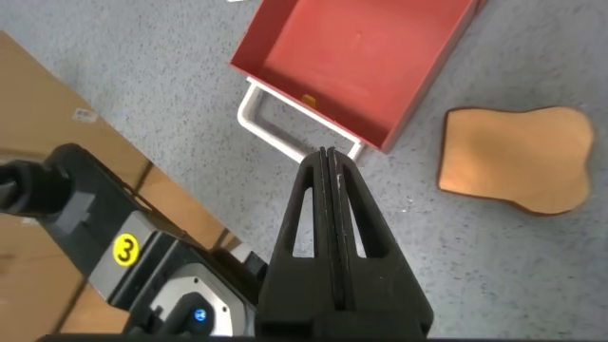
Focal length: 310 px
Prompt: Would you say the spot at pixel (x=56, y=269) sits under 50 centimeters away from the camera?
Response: No

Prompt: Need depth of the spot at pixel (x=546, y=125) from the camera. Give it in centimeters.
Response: 26.8 centimeters

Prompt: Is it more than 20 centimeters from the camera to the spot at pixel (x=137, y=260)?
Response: Yes

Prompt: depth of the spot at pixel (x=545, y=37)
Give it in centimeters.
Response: 29.3 centimeters

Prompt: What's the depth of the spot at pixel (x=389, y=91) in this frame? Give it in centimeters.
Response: 33.9 centimeters

